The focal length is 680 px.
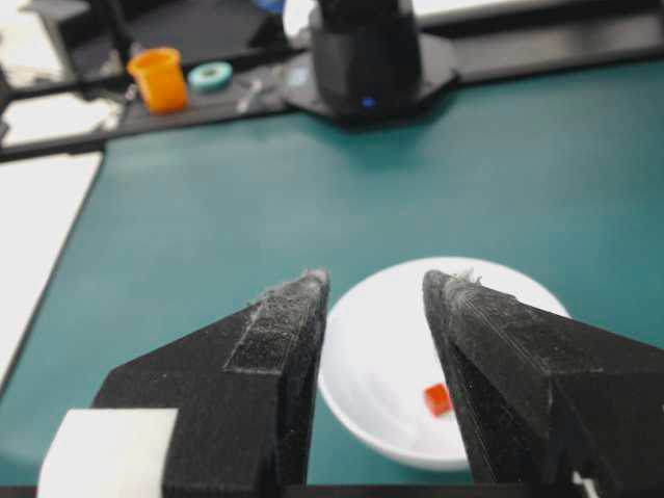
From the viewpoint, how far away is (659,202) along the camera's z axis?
0.581m

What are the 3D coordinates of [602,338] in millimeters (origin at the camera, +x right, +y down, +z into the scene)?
(40, 13, 101)

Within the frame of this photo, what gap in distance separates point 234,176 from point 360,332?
30.9 cm

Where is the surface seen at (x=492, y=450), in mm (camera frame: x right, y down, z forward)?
(31, 39, 130)

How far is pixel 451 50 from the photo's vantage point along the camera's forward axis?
2.673 ft

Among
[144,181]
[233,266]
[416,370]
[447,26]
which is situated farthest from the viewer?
[447,26]

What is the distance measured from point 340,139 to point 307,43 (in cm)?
21.8

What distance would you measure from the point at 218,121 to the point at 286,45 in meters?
0.168

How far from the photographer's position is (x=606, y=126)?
0.685m

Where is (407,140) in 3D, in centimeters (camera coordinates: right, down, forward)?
(8.0, -11.4, 71.4)

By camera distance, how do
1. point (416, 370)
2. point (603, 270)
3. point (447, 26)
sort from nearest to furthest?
1. point (416, 370)
2. point (603, 270)
3. point (447, 26)

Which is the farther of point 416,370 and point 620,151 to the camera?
point 620,151

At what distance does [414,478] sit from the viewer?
40.6 cm

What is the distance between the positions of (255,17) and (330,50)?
0.991m

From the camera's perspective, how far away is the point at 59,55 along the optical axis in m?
1.481

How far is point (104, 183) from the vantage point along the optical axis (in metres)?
0.728

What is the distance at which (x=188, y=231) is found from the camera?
2.097ft

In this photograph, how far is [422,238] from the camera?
58.5 cm

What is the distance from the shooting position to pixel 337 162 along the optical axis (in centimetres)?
69.9

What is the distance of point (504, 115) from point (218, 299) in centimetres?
37.6

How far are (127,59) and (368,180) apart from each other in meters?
0.421

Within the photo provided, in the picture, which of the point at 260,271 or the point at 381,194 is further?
the point at 381,194

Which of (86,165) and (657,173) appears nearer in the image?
(657,173)
